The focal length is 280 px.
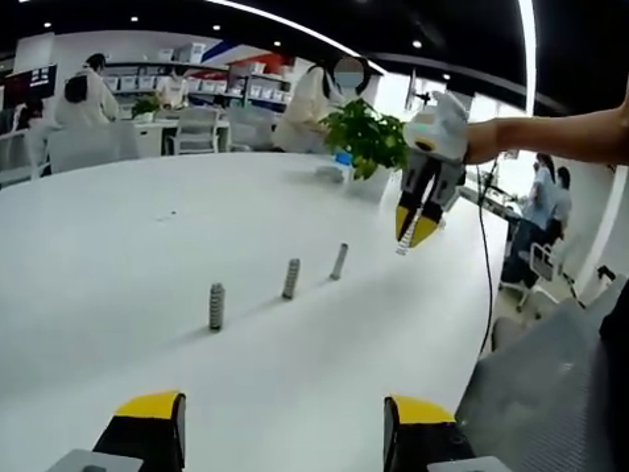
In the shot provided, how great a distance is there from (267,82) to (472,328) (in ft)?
19.917

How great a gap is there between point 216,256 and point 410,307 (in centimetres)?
31.2

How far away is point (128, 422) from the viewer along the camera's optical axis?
6.3 cm

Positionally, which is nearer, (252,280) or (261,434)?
(261,434)

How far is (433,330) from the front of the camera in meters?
0.366

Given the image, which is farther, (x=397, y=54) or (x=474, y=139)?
(x=397, y=54)

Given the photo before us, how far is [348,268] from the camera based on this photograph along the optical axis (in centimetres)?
47.3

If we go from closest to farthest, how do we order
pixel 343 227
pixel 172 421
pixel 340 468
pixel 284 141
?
pixel 172 421 → pixel 340 468 → pixel 343 227 → pixel 284 141

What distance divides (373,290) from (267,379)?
241 mm

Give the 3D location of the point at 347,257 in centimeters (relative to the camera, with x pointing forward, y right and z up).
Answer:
(50.7, 6.0, -3.9)

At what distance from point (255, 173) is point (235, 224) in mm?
465

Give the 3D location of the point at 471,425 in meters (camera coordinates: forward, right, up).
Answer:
(0.234, 0.194, -0.212)

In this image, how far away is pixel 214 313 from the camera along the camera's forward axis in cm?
26.5

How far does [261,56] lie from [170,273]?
6417 millimetres

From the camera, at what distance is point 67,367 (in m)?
0.167

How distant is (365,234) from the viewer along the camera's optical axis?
0.641 meters

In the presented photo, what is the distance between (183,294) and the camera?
0.317 m

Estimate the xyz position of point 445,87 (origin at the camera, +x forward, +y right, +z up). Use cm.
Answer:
(491.8, 283.3, 324.7)

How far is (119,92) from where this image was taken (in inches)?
141.93

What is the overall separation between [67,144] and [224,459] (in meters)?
1.211

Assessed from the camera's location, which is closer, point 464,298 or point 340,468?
point 340,468

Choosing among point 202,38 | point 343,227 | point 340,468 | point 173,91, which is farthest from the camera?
point 202,38

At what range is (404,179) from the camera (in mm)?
369
